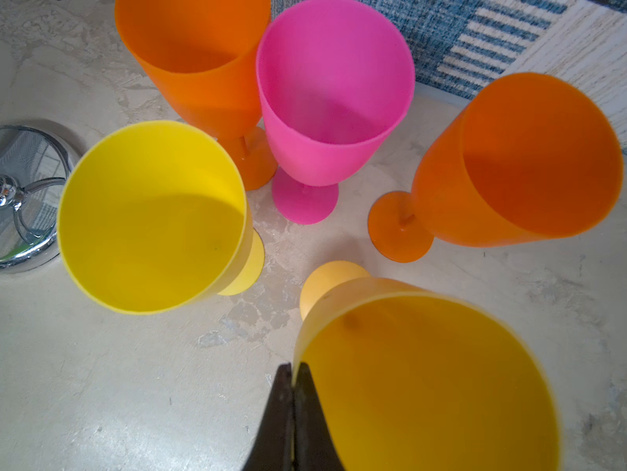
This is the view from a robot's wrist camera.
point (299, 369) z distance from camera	0.088 m
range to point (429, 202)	0.173 m
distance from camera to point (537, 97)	0.157 m
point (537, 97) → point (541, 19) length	0.200 m
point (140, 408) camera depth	0.241 m
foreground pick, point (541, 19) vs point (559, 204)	Point (559, 204)
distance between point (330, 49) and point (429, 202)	0.109 m
